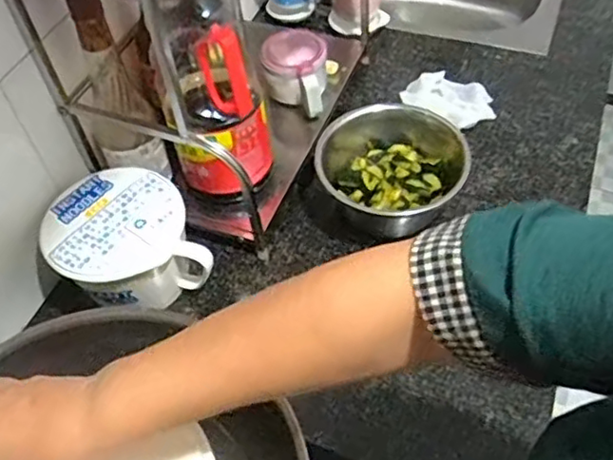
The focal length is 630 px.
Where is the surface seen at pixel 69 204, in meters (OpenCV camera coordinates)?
(-0.257, -0.027, 0.680)

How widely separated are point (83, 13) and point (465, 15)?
89.2 cm

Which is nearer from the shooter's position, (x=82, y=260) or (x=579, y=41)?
(x=82, y=260)

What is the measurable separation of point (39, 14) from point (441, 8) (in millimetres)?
898

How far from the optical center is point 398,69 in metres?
0.96

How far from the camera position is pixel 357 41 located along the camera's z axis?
95.7cm

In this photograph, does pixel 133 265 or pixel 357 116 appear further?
pixel 357 116

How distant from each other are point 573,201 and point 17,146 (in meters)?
0.67

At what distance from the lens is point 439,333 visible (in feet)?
1.08

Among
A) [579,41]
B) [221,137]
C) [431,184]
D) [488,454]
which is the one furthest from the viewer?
[579,41]

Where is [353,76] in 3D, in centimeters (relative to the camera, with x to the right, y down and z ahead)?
(7.1, -23.5, 96.1)

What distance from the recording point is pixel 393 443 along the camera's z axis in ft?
2.03

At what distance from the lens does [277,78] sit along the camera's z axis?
0.85 m

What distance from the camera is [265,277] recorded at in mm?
738

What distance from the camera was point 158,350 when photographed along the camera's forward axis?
384 millimetres

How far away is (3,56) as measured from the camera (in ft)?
1.96

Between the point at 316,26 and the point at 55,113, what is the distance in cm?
52.1

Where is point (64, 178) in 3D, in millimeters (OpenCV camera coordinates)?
(-276, -59, 713)

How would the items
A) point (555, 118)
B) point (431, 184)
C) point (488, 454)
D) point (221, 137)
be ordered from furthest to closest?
point (555, 118) > point (431, 184) > point (221, 137) > point (488, 454)

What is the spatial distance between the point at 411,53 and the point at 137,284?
586 millimetres

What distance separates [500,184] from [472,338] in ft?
1.75

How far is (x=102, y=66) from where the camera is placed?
0.66 meters

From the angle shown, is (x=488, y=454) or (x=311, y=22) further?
(x=311, y=22)
